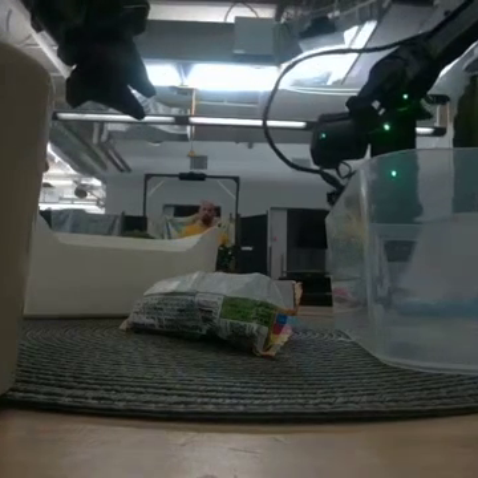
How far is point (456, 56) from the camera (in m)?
0.543
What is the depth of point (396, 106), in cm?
57.2
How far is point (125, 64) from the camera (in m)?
0.417
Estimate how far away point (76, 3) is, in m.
0.366
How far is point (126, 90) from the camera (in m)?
0.474
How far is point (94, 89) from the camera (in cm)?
46.4
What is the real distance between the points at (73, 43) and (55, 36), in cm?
1.9
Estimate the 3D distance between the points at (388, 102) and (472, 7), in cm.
13.5
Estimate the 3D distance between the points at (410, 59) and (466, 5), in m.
0.082
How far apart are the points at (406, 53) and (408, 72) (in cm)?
2.5
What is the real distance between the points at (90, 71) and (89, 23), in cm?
6.0
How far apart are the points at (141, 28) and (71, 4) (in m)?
0.135
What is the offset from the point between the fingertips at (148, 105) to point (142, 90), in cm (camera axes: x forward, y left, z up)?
-2.6, 0.0, 0.6
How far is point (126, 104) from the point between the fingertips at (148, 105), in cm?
3.1
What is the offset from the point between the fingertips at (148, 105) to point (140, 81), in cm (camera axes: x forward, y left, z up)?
-2.7, 0.3, 1.5
